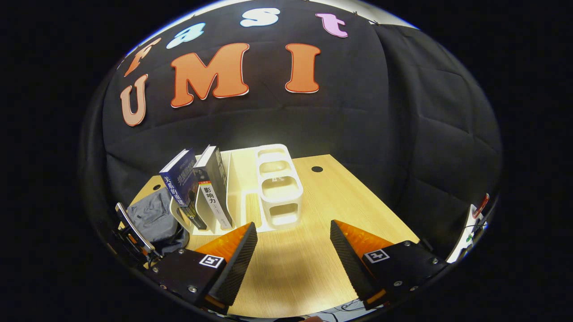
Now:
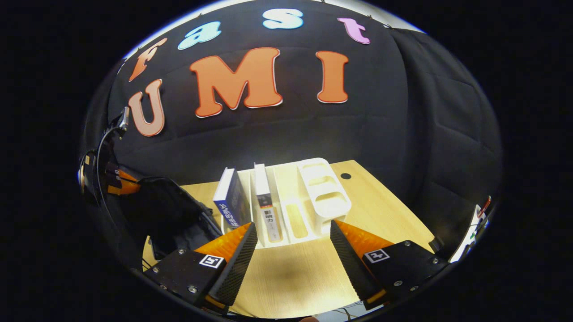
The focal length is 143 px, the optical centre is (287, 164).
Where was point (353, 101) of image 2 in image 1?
[325, 91]
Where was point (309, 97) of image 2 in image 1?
[276, 87]
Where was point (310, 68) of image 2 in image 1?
[280, 60]
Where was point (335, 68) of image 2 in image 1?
[306, 59]
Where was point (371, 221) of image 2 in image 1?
[338, 216]
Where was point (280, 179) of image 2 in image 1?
[239, 165]
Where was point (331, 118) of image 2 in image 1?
[300, 108]
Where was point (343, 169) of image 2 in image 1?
[315, 162]
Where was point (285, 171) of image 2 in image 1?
[243, 157]
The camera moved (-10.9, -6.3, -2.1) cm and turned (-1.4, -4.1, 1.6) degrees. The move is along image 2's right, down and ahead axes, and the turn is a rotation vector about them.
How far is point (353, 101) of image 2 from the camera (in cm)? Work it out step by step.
Match in image 1: (325, 91)
Lens distortion: too large to triangulate
Estimated depth ≈ 55.7 cm
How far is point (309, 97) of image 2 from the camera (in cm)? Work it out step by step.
Match in image 1: (276, 87)
Lens distortion: too large to triangulate
Estimated depth ≈ 52.3 cm
